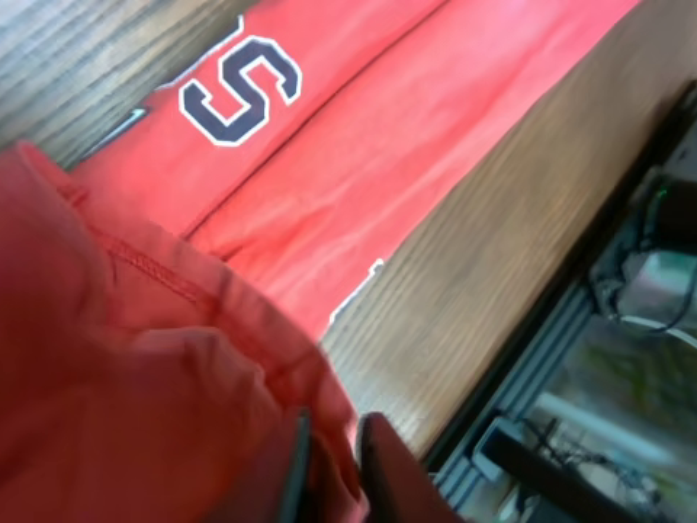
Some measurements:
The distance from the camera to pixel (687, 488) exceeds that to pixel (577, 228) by 37 in.
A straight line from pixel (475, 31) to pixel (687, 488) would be 62 in long.
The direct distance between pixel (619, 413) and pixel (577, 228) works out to 56 in.
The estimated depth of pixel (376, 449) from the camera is 3 in.
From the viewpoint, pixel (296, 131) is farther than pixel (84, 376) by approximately 2 in.
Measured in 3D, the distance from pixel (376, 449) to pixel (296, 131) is 7 in.
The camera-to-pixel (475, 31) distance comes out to 10 in.
